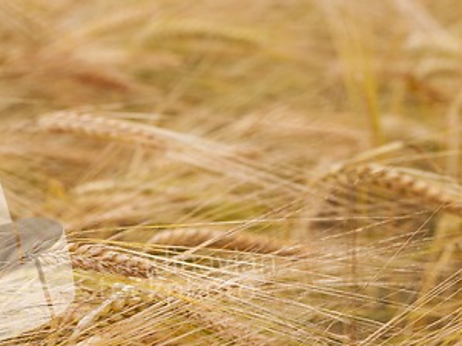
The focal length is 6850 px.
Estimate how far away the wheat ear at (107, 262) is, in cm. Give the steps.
Opposite edges: (70, 253), (155, 268)
Real size ≈ 3.7 cm
Size in the image = sqrt((155 - 70)^2 + (268 - 253)^2) = 86 px
Depth = focal length * real size / size in the image = 6850 * 3.7 / 86 = 294.7 cm
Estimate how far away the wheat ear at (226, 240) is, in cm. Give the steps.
Opposite edges: (153, 236), (303, 249)
Real size ≈ 6.6 cm
Size in the image = sqrt((303 - 153)^2 + (249 - 236)^2) = 151 px
Depth = focal length * real size / size in the image = 6850 * 6.6 / 151 = 299.4 cm
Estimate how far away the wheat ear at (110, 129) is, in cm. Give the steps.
Opposite edges: (38, 119), (166, 139)
Real size ≈ 6.0 cm
Size in the image = sqrt((166 - 38)^2 + (139 - 119)^2) = 130 px
Depth = focal length * real size / size in the image = 6850 * 6.0 / 130 = 316.2 cm
